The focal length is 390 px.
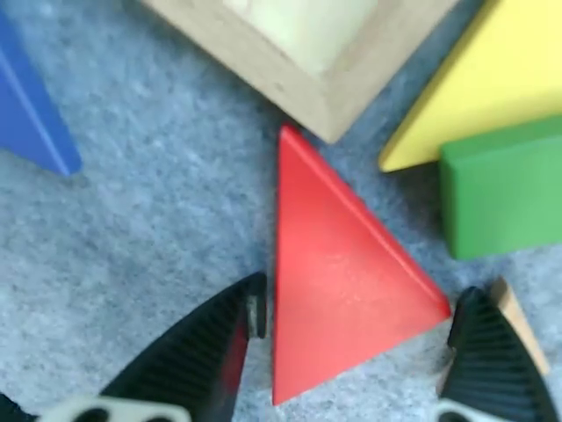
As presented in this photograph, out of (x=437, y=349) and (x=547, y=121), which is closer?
(x=547, y=121)

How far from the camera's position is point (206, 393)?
0.259 feet

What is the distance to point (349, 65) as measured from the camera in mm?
81

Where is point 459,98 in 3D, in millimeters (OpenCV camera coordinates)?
(35, -24, 83)

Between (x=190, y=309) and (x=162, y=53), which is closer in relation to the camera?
(x=162, y=53)

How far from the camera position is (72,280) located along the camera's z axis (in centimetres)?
12.1

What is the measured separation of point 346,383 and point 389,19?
11.3 cm

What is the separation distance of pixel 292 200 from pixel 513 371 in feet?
0.195

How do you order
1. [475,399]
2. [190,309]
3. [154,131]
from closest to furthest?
[475,399] < [154,131] < [190,309]

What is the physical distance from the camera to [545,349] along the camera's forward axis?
0.414 ft

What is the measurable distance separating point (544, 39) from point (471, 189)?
0.104ft

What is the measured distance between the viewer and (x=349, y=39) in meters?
0.080

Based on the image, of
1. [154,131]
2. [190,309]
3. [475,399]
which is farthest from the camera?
[190,309]

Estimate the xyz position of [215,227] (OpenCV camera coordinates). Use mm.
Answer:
(-21, 4, 110)

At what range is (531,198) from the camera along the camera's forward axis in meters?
0.086

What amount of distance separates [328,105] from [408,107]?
0.83 inches

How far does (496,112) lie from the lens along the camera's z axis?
84 millimetres

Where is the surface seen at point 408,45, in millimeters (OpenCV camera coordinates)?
(23, -33, 78)

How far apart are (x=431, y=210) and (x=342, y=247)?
26mm

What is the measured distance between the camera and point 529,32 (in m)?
0.076

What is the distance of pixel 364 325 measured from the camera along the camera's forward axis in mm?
112

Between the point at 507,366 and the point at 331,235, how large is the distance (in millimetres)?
47

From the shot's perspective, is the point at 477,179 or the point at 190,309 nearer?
the point at 477,179
